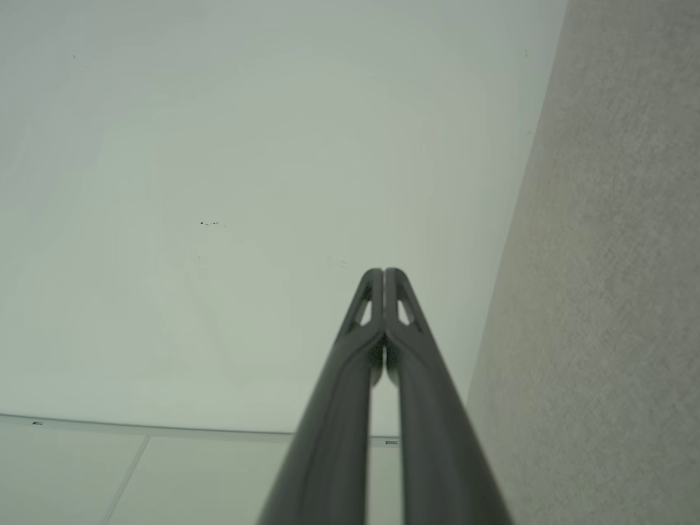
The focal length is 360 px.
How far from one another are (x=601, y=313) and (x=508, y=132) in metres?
0.398

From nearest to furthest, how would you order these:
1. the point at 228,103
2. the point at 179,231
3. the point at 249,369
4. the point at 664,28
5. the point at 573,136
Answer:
the point at 664,28, the point at 573,136, the point at 228,103, the point at 179,231, the point at 249,369

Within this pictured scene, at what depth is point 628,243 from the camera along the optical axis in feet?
0.602

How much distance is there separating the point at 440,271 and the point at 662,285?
529 millimetres

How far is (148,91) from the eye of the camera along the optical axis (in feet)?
1.757

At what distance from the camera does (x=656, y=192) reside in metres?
0.163

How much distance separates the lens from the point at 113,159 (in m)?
0.597

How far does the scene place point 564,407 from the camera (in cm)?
25.3

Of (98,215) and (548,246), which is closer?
(548,246)

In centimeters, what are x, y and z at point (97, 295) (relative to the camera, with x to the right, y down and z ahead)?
(-51.6, 6.7, 76.5)

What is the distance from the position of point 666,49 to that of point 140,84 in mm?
612

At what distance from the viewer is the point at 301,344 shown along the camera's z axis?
0.791 meters

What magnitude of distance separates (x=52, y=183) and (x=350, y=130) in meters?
0.516

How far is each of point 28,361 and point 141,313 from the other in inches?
14.85

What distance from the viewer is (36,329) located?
83.1cm

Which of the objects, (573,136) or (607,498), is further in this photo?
(573,136)

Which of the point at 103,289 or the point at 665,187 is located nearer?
the point at 665,187

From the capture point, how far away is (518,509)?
336 mm

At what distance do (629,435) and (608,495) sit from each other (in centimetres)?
4.9

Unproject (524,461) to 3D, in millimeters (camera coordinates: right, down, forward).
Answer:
(170, 194, 330)

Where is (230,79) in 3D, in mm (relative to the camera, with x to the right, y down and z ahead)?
(-171, -263, 519)

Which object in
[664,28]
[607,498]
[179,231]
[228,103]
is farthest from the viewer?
[179,231]

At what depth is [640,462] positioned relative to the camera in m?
0.172
